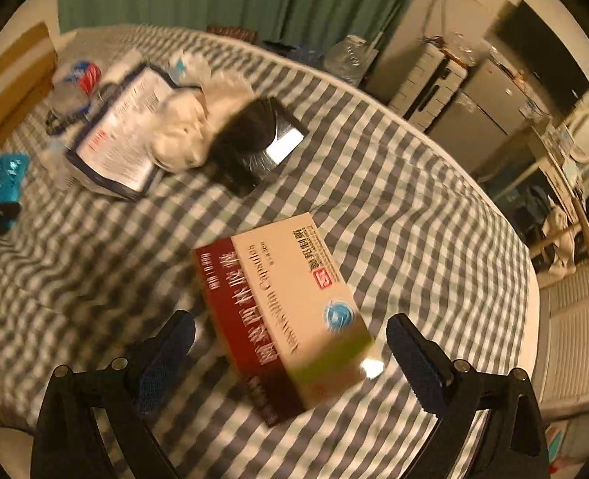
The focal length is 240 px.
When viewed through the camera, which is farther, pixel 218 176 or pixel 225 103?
pixel 218 176

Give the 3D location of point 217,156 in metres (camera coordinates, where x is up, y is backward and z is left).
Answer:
(0.057, -0.152, 0.053)

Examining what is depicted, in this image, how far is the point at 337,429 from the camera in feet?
0.385

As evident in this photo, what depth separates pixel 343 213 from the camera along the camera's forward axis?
0.173 meters

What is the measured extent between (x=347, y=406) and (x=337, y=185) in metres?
0.157

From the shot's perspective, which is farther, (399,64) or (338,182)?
(399,64)

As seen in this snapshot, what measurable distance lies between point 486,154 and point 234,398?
5.197 feet

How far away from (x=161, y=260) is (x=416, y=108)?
1425mm

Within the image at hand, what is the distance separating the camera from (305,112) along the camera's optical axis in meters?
0.192

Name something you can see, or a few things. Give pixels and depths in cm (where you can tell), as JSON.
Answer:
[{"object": "checked cloth", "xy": [409, 201], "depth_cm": 18.7}, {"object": "medicine box", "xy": [280, 315]}]

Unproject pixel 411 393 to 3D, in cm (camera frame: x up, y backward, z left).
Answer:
(-11.0, -13.3, -8.5)

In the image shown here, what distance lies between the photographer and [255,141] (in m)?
0.148

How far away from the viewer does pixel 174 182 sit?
160 millimetres

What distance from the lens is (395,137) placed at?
204 mm

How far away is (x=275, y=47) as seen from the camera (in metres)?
1.419

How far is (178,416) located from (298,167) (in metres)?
0.192

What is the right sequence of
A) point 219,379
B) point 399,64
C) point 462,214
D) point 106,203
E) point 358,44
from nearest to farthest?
point 219,379
point 106,203
point 462,214
point 358,44
point 399,64

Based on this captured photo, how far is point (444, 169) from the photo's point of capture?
210mm
